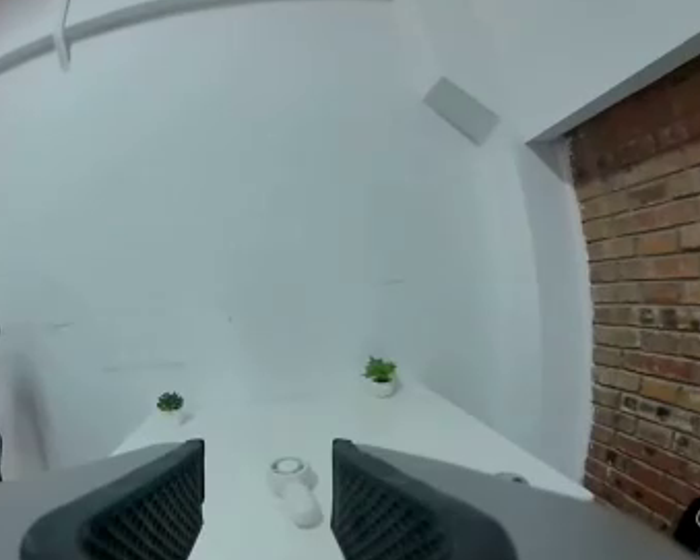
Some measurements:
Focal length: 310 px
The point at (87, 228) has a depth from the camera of 690 millimeters.
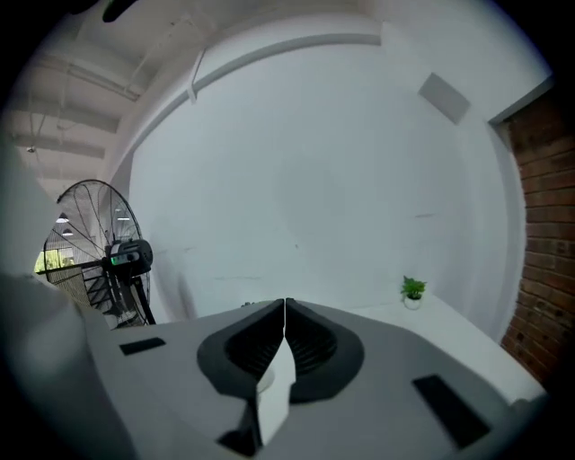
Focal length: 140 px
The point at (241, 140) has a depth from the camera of 491 millimeters.
